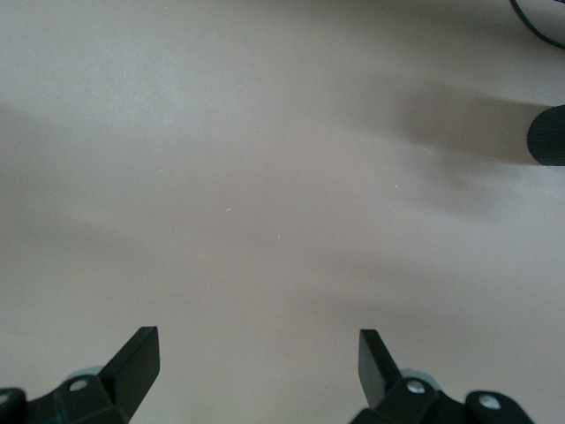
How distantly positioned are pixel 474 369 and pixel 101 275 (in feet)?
2.269

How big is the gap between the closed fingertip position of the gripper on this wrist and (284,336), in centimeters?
47.6

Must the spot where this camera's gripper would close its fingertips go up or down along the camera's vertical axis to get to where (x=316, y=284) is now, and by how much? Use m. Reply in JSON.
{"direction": "down", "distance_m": 0.065}

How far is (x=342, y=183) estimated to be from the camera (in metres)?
0.572

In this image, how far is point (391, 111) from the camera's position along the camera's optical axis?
0.554 metres

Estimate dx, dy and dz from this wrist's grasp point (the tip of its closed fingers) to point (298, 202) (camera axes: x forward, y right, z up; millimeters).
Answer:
(413, 34, 78)

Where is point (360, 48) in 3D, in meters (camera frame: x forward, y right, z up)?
(0.541, 0.121, 0.263)

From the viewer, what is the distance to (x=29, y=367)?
624 mm

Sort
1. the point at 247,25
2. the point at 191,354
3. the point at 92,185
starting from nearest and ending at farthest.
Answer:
the point at 247,25 → the point at 92,185 → the point at 191,354

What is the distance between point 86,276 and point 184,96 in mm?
356

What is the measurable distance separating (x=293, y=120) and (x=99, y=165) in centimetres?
33.4

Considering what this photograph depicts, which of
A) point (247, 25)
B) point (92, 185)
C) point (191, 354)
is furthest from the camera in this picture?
point (191, 354)

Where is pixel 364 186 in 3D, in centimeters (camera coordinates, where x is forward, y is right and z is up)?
(57.2, 13.3, 4.4)

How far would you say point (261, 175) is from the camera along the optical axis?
1.873ft

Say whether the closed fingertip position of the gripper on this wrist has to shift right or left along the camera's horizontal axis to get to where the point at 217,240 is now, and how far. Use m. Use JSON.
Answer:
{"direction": "left", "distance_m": 0.104}

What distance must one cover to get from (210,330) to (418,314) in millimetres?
373

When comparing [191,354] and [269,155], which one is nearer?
[269,155]

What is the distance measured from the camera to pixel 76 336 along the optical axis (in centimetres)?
61.5

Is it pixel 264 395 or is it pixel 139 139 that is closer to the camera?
pixel 139 139

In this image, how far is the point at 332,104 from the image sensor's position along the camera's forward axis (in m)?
0.554

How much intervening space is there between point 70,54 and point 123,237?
0.308m

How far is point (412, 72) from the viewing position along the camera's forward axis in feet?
1.790

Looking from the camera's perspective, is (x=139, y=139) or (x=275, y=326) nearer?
(x=139, y=139)

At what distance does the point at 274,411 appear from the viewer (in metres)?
0.634

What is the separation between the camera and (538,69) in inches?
21.39

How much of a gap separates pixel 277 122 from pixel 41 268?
0.487m

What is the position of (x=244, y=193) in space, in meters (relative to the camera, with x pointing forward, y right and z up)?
(0.575, -0.068, 0.033)
